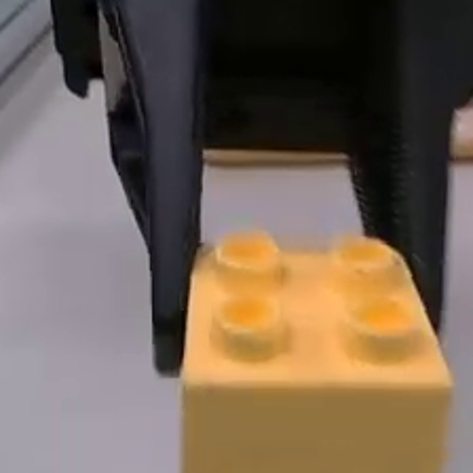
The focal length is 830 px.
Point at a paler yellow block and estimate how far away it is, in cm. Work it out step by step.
Pixel: (317, 381)
Endpoints: (182, 371), (448, 371)
Apparent span = 448 - 182 = 266 px
Actual span ≈ 3.2 cm
Distance = focal length · actual span / apparent span = 830 · 3.2 / 266 = 10.0 cm
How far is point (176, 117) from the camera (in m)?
0.131
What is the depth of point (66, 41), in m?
0.190
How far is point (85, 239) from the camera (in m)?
0.475
